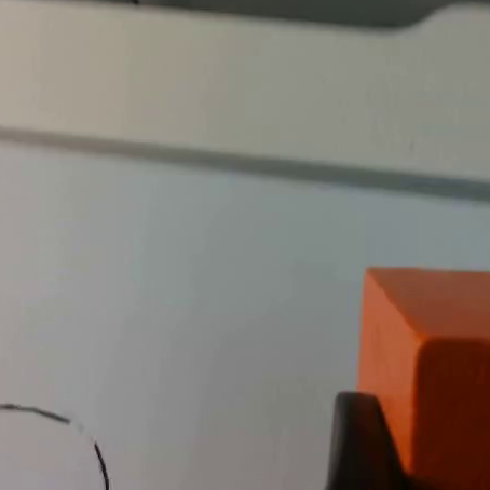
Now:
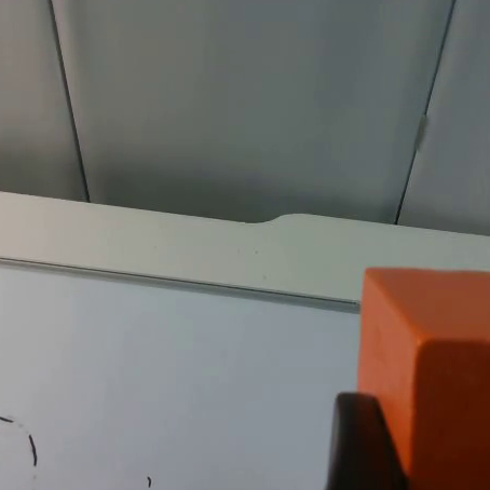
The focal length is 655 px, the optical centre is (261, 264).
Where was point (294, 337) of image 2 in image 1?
[465, 262]
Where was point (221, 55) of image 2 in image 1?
out of view
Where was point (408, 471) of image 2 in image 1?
on the gripper
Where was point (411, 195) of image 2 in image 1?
out of view
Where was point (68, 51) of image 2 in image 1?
out of view
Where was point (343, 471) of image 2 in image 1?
on the gripper
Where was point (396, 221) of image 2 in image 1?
out of view
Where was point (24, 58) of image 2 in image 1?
out of view
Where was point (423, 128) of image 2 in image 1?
out of view
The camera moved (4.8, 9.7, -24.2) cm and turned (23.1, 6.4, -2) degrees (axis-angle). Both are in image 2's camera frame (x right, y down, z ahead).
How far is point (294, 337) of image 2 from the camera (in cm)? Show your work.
Match in image 1: (465, 262)
Lens distortion: small
Without the rotation = (465, 262) rotated by (-23.1, -6.4, 2) degrees = (395, 544)
Shift in y = 544 - 337 = 207 px
Pixels from centre = 544 - 264 = 280 px
Depth = (focal length · move down - pixels from centre · move ahead) / shift = (655 · 9.7 - 280 · (-24.2)) / 207 = (6353.5 - (-6776)) / 207 = 13129.5 / 207 = 63.4 cm
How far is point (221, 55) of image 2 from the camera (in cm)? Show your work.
Match in image 1: out of view, so can't triangulate
Depth ≈ 68.7 cm
